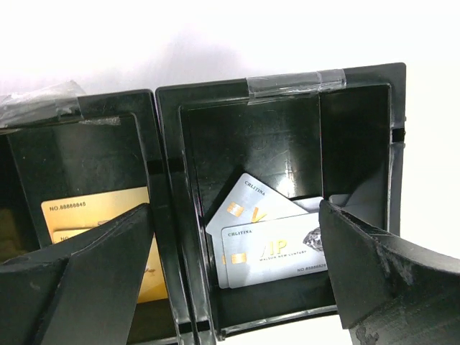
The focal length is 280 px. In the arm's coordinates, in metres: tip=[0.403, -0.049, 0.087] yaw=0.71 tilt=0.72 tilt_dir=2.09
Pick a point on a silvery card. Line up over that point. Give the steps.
Silvery card: at (299, 255)
Spot straight below the gripper: (223, 186)
Gap right in the picture ≈ 0.057 m
Gap up in the picture ≈ -0.056 m
Picture right, in the arm's axes = (cos(yaw), sin(yaw)) = (cos(0.71), sin(0.71)) = (0.758, 0.652)
Picture up, in the arm's axes = (-sin(yaw), cos(yaw)) = (-0.652, 0.758)
Move = gap right × picture right + gap up × picture up = 0.057 × (0.758, 0.652) + (-0.056) × (-0.652, 0.758) = (0.080, -0.005) m
Target = tip + move = (0.403, -0.049) + (0.080, -0.005) = (0.483, -0.054) m
Length of the move = √(0.080² + (-0.005)²) = 0.080 m
Already lined up (within 0.02 m)? 0.080 ≥ 0.02, so no
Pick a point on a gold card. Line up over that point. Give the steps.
Gold card: at (70, 215)
Spot straight below the gripper: (223, 186)
Gap right in the picture ≈ -0.107 m
Gap up in the picture ≈ -0.017 m
Picture right, in the arm's axes = (cos(yaw), sin(yaw)) = (cos(0.71), sin(0.71)) = (0.758, 0.652)
Picture up, in the arm's axes = (-sin(yaw), cos(yaw)) = (-0.652, 0.758)
Move = gap right × picture right + gap up × picture up = -0.107 × (0.758, 0.652) + (-0.017) × (-0.652, 0.758) = (-0.070, -0.083) m
Target = tip + move = (0.403, -0.049) + (-0.070, -0.083) = (0.333, -0.132) m
Length of the move = √((-0.070)² + (-0.083)²) = 0.109 m
Already lined up (within 0.02 m)? 0.109 ≥ 0.02, so no
